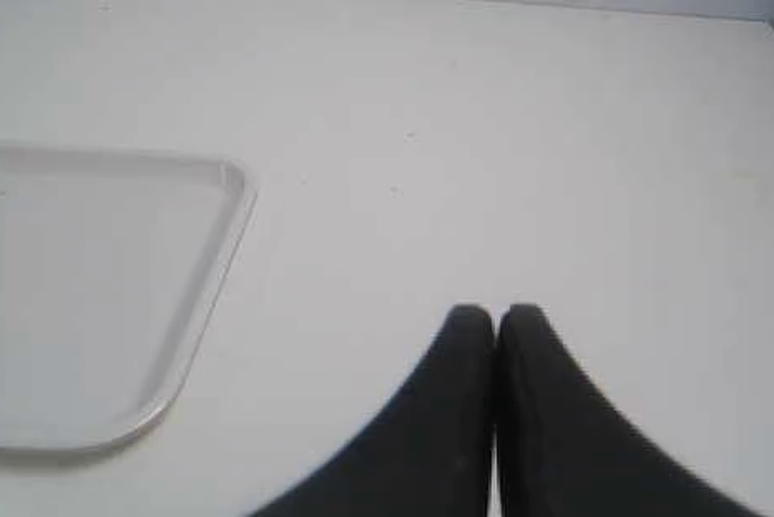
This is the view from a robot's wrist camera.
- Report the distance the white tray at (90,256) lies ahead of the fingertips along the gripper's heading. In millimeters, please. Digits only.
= 258
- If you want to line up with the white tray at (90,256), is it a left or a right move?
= left
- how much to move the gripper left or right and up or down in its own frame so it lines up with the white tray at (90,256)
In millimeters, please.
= left by 186; down by 100
